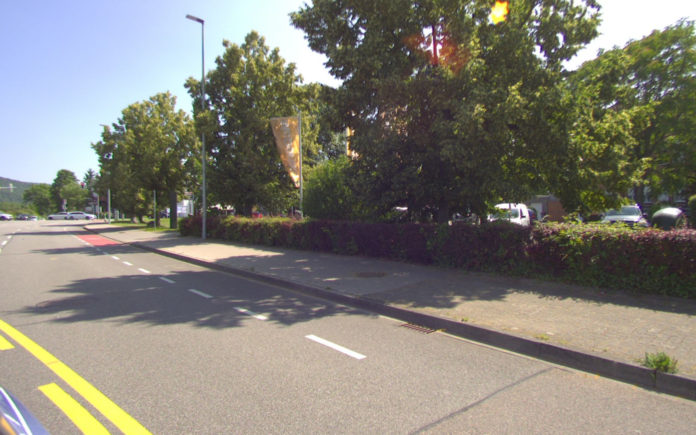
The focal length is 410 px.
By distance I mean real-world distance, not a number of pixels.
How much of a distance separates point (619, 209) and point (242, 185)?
15.8 m

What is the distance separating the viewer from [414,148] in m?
11.5

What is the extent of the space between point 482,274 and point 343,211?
22.8 feet

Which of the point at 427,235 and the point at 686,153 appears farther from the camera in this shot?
the point at 686,153

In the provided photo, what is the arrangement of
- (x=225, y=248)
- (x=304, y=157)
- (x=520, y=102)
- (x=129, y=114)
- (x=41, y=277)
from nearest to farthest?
(x=520, y=102) → (x=41, y=277) → (x=225, y=248) → (x=304, y=157) → (x=129, y=114)

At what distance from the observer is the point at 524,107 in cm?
786

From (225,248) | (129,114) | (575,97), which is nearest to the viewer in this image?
(575,97)

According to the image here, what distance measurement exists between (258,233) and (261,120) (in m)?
6.17

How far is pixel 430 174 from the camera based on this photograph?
12.3m

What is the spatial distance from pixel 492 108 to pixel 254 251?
904 centimetres

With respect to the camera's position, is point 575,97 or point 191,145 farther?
point 191,145

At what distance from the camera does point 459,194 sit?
10710 millimetres

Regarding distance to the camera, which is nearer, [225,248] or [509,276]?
[509,276]

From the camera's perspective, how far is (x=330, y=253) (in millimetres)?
12244

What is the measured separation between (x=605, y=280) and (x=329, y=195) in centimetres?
965

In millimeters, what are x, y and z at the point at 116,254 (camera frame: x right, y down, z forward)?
(-8748, 1363, 15508)

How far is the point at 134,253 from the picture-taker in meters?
15.8

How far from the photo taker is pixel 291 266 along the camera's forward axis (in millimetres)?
10234

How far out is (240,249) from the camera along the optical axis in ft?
49.0

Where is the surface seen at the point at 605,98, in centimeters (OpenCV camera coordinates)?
(678, -305, 1087)

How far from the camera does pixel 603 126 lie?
9940mm

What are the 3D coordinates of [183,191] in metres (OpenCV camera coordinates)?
(-15.03, -2.31, 37.48)

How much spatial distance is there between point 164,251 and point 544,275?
498 inches
